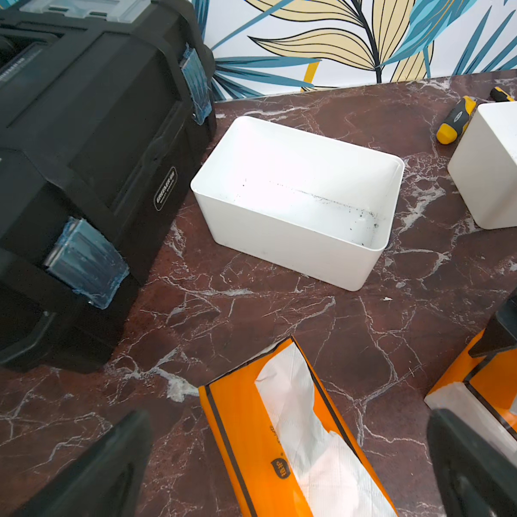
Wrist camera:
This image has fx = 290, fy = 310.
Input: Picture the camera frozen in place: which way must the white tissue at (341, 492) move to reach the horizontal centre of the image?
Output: left
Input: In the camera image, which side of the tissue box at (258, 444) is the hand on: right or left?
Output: right
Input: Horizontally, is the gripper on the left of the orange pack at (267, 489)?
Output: no
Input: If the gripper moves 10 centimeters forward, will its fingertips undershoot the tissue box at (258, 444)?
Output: no
